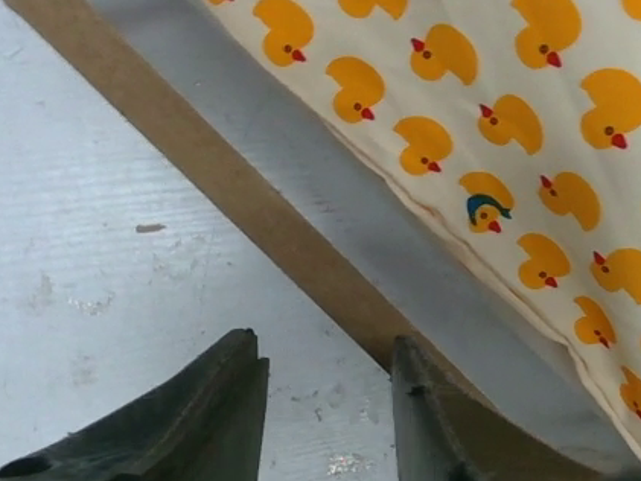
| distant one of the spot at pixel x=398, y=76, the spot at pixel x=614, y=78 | the spot at pixel x=398, y=76 |
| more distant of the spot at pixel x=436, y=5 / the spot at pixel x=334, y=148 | the spot at pixel x=334, y=148 |
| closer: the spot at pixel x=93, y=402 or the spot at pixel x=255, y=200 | the spot at pixel x=255, y=200 |
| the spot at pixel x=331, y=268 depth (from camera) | 14.8 centimetres |
